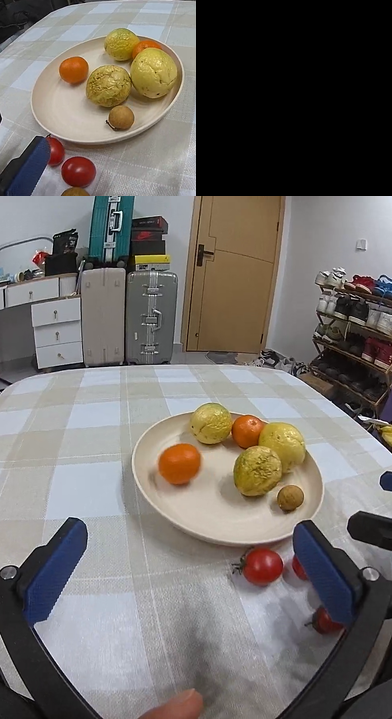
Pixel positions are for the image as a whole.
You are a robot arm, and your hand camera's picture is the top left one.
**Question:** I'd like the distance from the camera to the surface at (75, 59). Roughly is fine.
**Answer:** ~26 cm

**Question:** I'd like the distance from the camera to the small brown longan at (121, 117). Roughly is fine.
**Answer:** ~19 cm

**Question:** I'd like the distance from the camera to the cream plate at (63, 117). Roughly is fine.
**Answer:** ~24 cm

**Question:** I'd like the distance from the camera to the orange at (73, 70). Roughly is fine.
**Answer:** ~25 cm

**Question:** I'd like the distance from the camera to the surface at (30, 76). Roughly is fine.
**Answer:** ~34 cm

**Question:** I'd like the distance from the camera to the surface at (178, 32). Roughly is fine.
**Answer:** ~33 cm

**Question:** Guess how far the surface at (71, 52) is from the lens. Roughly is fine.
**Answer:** ~31 cm

